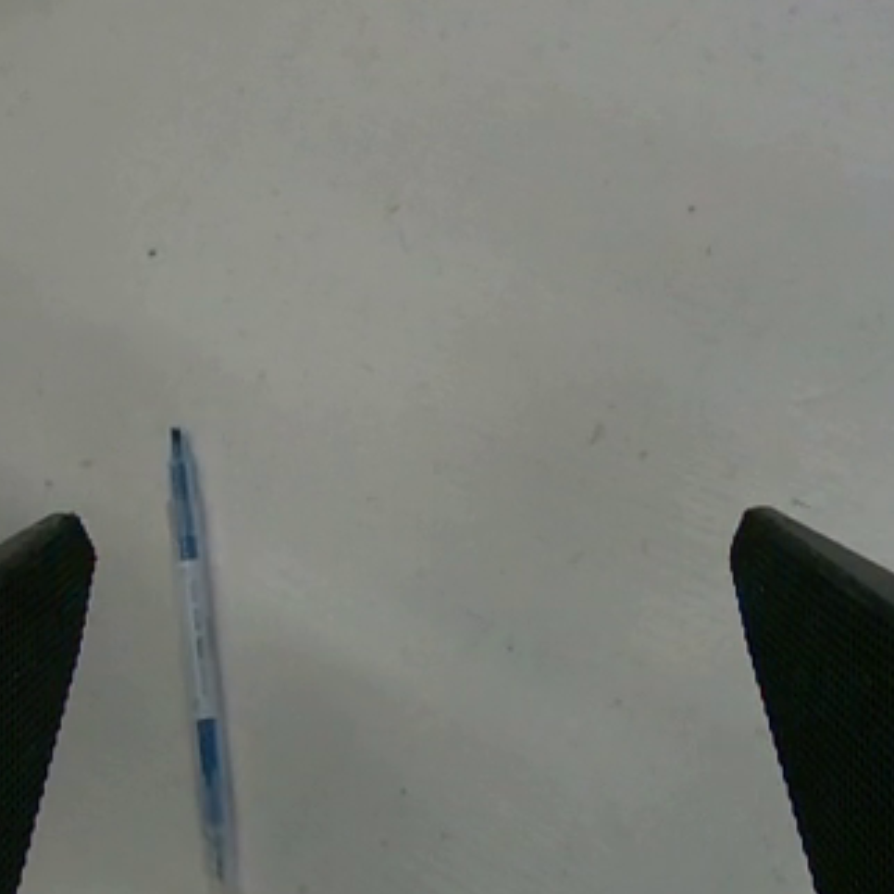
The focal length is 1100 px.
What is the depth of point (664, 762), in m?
0.299
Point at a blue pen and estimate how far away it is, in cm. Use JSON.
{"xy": [198, 656], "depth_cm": 33.5}
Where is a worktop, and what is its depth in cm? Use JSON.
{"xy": [762, 115], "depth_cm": 33.9}
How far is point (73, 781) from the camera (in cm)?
34.0
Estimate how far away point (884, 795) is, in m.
0.102
